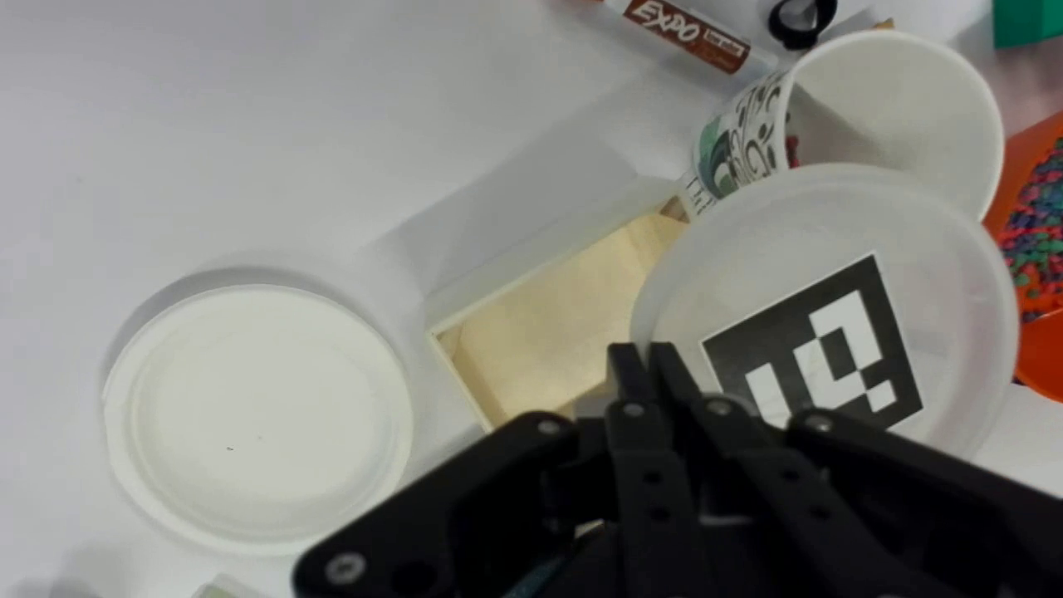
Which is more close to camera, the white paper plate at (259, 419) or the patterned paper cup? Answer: patterned paper cup
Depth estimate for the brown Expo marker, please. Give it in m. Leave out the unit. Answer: 0.30
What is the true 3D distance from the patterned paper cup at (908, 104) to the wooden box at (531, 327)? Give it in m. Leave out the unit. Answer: 0.20
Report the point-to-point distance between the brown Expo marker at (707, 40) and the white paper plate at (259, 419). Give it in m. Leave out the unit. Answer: 0.30
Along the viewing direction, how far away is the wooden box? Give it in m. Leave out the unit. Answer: 0.34
